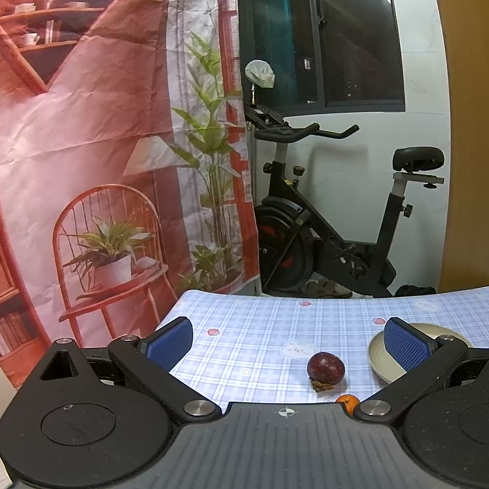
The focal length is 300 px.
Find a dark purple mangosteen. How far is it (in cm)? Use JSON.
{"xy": [325, 368], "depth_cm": 42.0}
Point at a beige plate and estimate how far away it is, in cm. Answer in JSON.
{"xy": [378, 359], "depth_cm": 47.8}
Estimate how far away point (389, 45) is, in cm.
119.6
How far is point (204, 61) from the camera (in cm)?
98.6
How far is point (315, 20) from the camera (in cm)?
134.0
